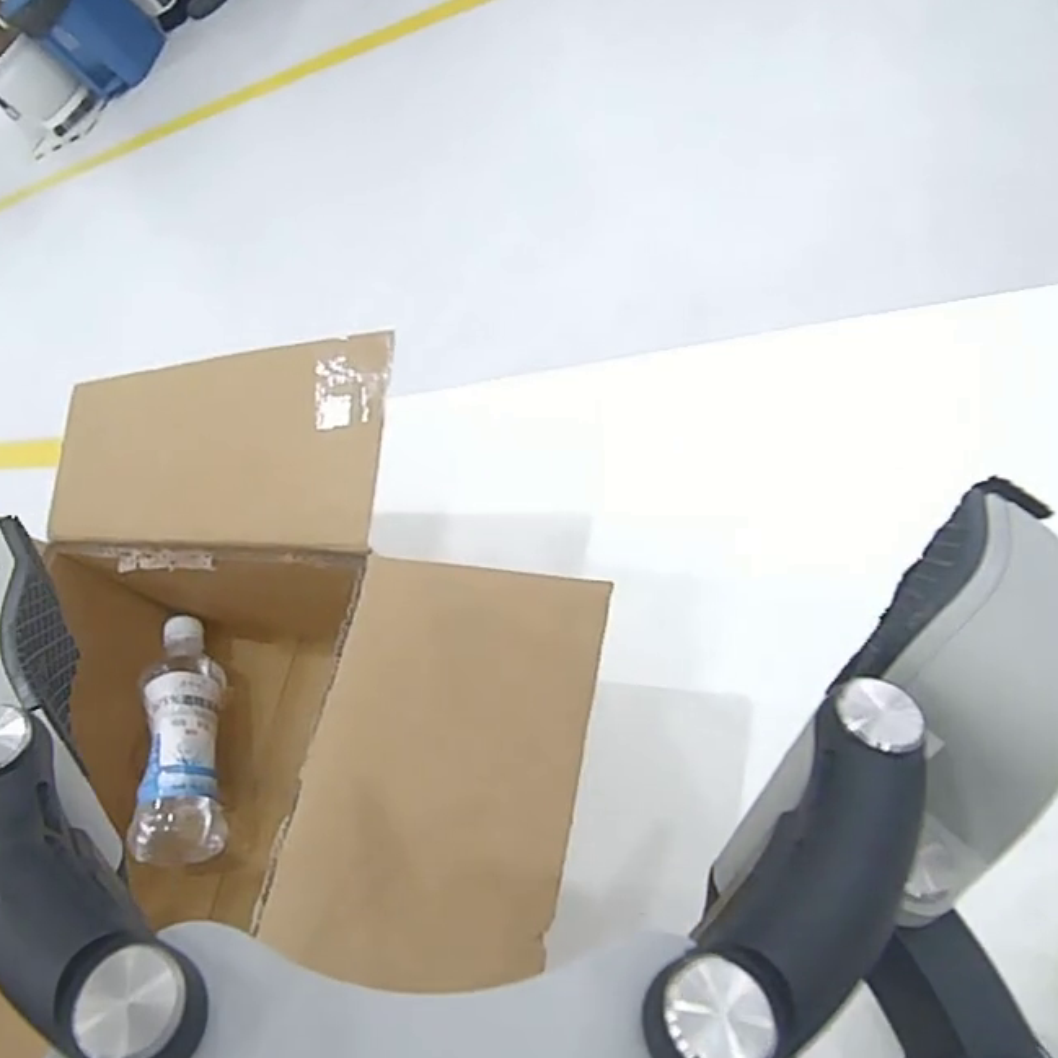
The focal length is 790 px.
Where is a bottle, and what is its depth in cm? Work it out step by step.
Pixel: (176, 827)
Opposite edges: (178, 615), (178, 864)
Apparent size = 864 - 615 = 249 px
Real size ~ 16.3 cm
Distance from the camera = focal length * real size / apparent size = 790 * 16.3 / 249 = 51.7 cm
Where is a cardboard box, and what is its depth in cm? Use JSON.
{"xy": [401, 737], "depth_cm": 33.7}
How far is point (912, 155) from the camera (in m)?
1.23
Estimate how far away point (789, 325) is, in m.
1.21
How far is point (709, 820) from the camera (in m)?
0.40
